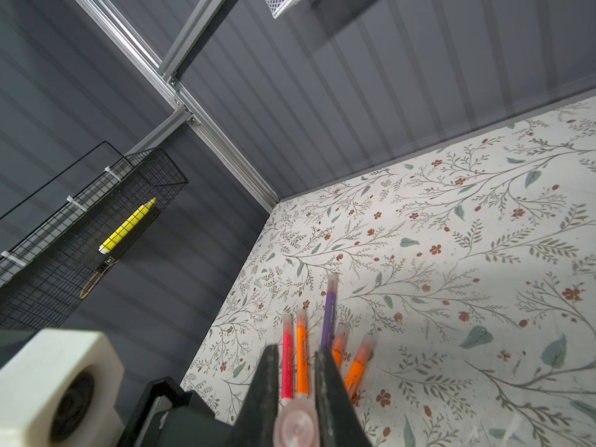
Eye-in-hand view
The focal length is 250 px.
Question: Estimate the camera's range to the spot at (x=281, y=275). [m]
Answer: roughly 0.569 m

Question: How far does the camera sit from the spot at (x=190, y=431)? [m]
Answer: roughly 0.118 m

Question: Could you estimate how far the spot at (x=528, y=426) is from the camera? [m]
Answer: roughly 0.210 m

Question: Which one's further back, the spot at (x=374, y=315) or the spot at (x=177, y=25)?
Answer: the spot at (x=177, y=25)

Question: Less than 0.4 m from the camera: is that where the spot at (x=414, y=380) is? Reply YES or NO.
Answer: YES

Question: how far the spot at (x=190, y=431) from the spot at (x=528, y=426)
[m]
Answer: roughly 0.269 m

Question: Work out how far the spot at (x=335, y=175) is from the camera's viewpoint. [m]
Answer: roughly 0.709 m

